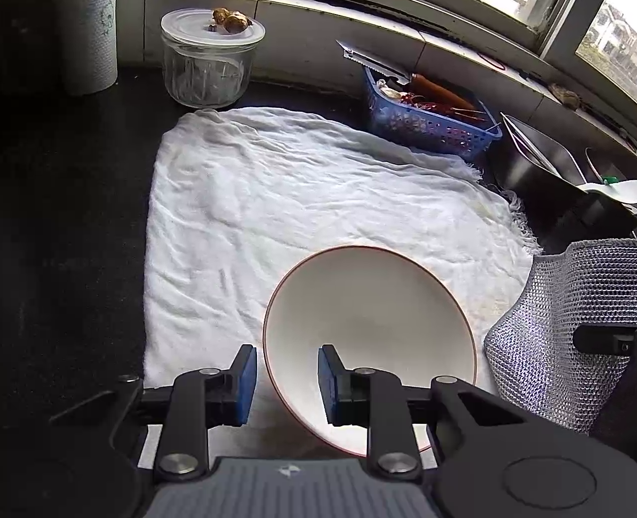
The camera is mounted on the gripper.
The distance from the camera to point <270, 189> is 0.30 m.
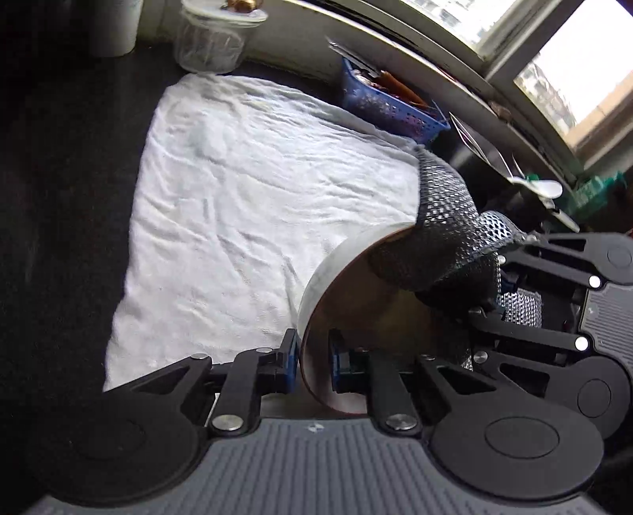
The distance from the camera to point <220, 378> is 0.09 m.
